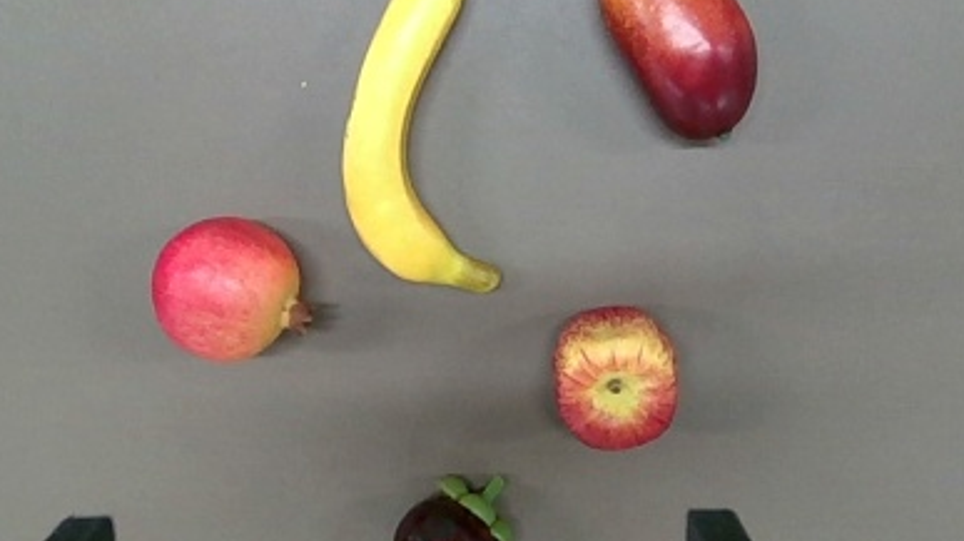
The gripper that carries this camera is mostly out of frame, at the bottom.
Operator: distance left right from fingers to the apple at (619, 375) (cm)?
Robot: right by 9 cm
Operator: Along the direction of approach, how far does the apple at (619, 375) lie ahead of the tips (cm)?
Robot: 32 cm
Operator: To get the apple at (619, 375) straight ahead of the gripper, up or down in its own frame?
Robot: down
